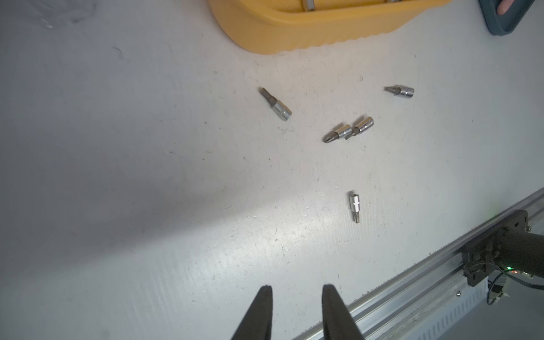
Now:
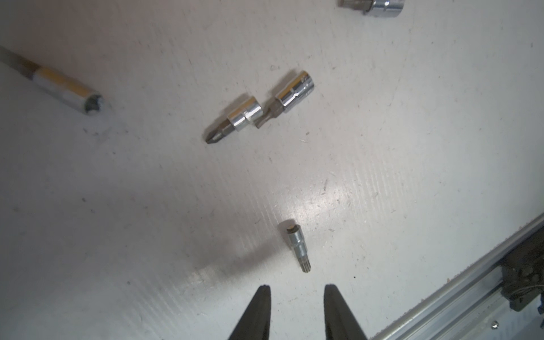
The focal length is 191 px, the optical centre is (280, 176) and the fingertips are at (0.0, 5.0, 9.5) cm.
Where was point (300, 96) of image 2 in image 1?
[367, 128]
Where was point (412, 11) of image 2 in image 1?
[415, 96]
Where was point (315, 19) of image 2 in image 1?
[374, 94]
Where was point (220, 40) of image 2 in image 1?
[335, 97]
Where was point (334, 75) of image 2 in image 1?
[379, 120]
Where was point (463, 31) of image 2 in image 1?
[438, 109]
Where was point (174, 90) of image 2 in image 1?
[314, 116]
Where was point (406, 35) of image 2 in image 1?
[412, 107]
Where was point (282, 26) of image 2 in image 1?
[360, 95]
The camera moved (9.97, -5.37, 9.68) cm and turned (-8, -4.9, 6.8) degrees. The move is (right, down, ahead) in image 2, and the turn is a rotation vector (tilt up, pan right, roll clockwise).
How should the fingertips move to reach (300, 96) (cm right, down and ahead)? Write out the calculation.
Match in image 1: (367, 128)
Lens distortion: small
Corrected for the turn = (367, 128) rotated by (8, 4.9, -6.8) degrees = (384, 83)
Parallax in x = 384 - 300 = 84 px
Pixels from centre = 384 - 280 = 104 px
Depth = (focal length * move right - pixels from centre * move ahead) / parallax = (191 * 9.97 - 104 * 9.68) / 84 = (1904.27 - 1006.72) / 84 = 897.55 / 84 = 10.7 cm
Right of the camera ≈ 1.1 cm
Down from the camera ≈ -4.1 cm
Offset = (right, down, depth) - fingertips = (1.1, -4.1, 10.7) - (0.0, 5.0, 9.5) = (1.1, -9.1, 1.2) cm
Would the fingertips close on that exact spot? no
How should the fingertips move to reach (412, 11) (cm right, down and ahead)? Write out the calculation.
Match in image 1: (415, 96)
Lens distortion: small
Corrected for the turn = (415, 96) rotated by (8, 4.9, -6.8) degrees = (440, 36)
Parallax in x = 440 - 412 = 28 px
Pixels from centre = 440 - 280 = 160 px
Depth = (focal length * move right - pixels from centre * move ahead) / parallax = (191 * 9.97 - 160 * 9.68) / 28 = (1904.27 - 1548.8) / 28 = 355.47 / 28 = 12.7 cm
Right of the camera ≈ 8.7 cm
Down from the camera ≈ -10.4 cm
Offset = (right, down, depth) - fingertips = (8.7, -10.4, 12.7) - (0.0, 5.0, 9.5) = (8.7, -15.4, 3.2) cm
Would the fingertips close on that exact spot? no
